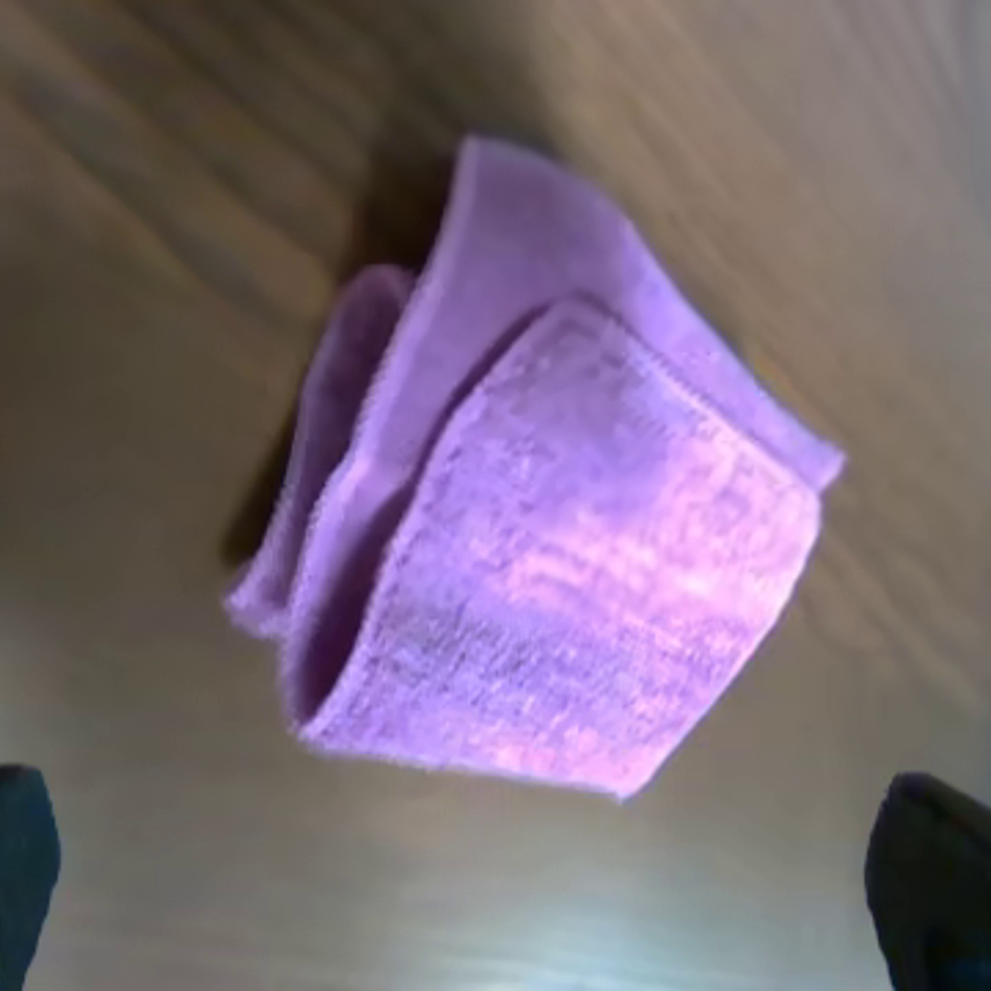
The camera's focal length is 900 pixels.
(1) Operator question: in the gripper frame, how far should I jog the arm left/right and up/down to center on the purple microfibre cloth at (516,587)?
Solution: 0.014 meters right, 0.029 meters down
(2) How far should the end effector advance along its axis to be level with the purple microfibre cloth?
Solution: ~0.092 meters
